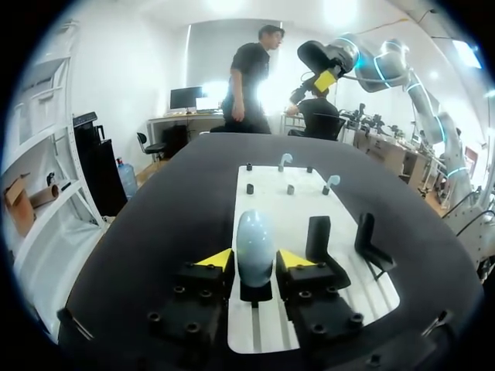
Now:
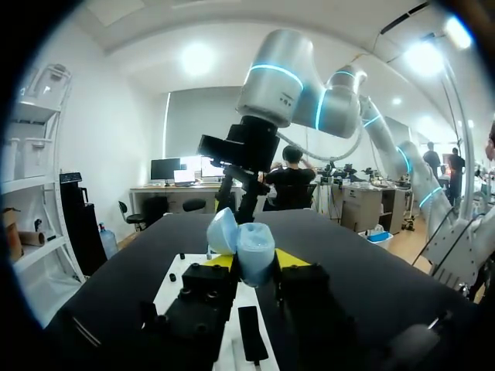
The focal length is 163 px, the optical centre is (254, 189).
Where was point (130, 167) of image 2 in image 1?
[148, 99]
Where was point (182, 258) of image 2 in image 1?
[247, 170]
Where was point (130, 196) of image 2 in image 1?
[148, 127]
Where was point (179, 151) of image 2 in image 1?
[200, 80]
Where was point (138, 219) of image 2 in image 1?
[157, 148]
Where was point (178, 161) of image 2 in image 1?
[200, 89]
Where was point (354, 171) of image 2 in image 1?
[382, 124]
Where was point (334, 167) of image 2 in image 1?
[363, 114]
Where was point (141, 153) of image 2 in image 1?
[159, 84]
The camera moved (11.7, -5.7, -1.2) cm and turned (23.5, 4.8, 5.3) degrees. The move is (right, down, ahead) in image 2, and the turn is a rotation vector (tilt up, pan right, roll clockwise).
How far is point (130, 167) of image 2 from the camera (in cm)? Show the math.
In image 1: (148, 99)
Lens distortion: too large to triangulate
Estimated depth ≈ 189.1 cm
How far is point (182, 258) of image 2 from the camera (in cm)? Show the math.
In image 1: (247, 170)
Lens distortion: too large to triangulate
Estimated depth ≈ 30.1 cm
